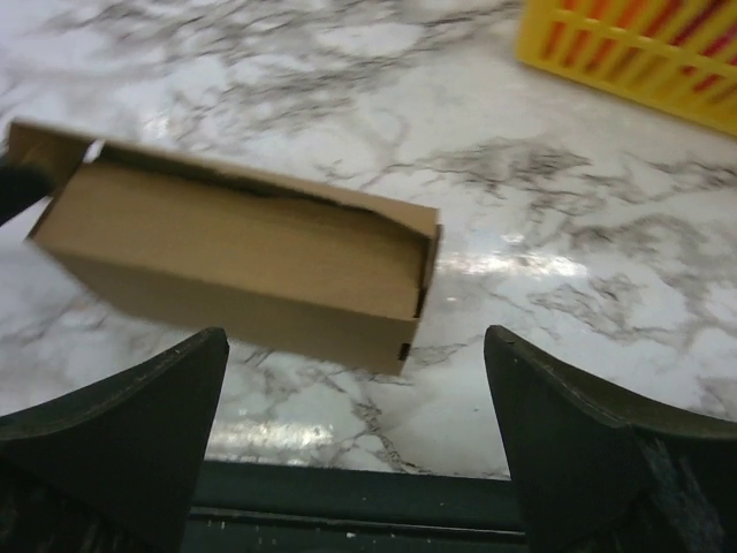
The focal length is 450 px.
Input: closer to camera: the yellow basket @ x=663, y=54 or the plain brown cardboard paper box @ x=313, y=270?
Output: the plain brown cardboard paper box
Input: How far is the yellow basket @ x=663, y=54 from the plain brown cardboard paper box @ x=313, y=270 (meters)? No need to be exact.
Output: 0.22 metres
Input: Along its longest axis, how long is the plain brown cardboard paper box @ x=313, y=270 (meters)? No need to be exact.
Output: 0.18 metres
